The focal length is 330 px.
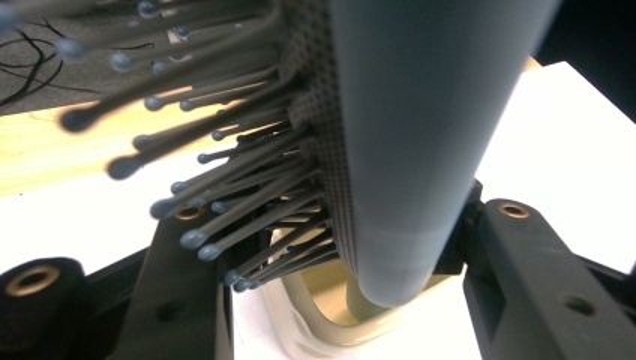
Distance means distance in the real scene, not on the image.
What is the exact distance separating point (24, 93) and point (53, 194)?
1.22m

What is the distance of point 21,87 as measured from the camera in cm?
111.3

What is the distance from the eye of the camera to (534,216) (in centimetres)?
7.6

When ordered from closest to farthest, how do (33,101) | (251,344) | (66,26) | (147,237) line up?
(251,344)
(147,237)
(33,101)
(66,26)

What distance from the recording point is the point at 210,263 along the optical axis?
2.52 inches

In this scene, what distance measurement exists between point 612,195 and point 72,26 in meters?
1.74

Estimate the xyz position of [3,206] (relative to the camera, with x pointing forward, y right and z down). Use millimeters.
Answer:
(222, -216, 18)

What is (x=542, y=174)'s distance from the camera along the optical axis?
320 millimetres

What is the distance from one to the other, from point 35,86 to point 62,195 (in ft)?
4.09

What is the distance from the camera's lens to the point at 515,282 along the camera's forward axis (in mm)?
60

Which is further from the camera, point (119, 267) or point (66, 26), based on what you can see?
point (66, 26)

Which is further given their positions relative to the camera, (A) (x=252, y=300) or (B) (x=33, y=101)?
(B) (x=33, y=101)

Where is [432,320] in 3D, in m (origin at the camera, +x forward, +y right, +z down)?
(0.227, 0.080, 0.098)

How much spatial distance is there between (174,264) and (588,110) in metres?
0.49

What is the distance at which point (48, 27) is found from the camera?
4.218 ft

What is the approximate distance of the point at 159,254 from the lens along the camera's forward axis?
6.6cm

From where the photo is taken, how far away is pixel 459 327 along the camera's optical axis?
22.8 centimetres
